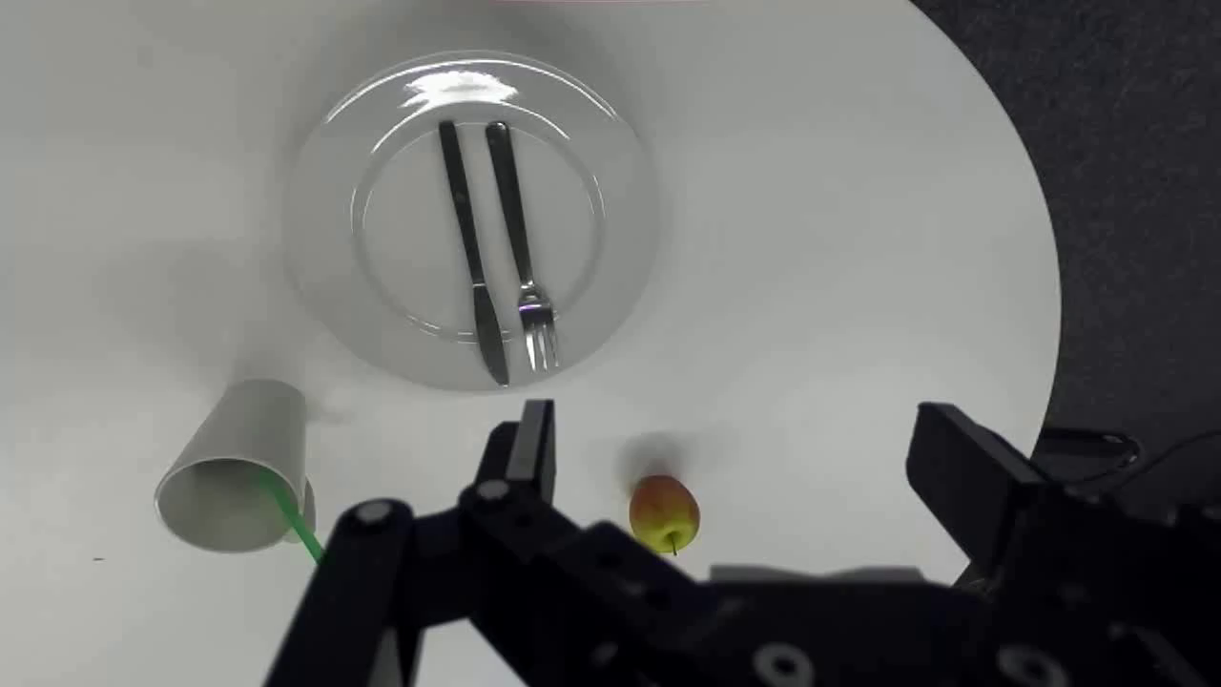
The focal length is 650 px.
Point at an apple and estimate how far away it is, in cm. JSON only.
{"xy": [663, 511], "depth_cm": 60.0}
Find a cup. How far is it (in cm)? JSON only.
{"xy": [214, 499], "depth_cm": 46.8}
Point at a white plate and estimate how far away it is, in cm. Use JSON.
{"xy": [375, 241], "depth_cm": 45.7}
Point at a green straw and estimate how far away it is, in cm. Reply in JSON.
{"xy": [269, 478], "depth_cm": 46.8}
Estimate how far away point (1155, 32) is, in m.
1.262
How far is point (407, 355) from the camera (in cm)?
49.7
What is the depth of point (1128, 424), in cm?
186.4
